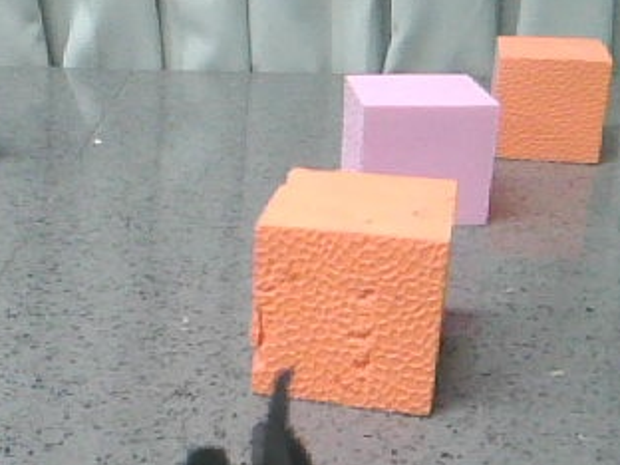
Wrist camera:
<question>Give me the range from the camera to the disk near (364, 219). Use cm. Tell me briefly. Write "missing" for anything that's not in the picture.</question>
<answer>missing</answer>
<question>Does the photo show an orange cube? (yes/no)</question>
<answer>Yes.</answer>
